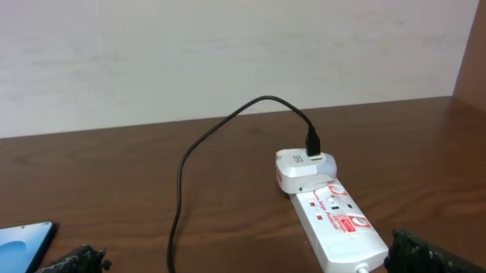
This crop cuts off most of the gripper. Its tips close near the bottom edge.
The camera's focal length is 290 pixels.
Operator: how far forward along the gripper's pointing direction is the phone relative to the finger tips
Give it in meters.
Robot: 0.163 m or so.
Operator: Where does the phone sit, left or right, with respect to the gripper?
Robot: Left.
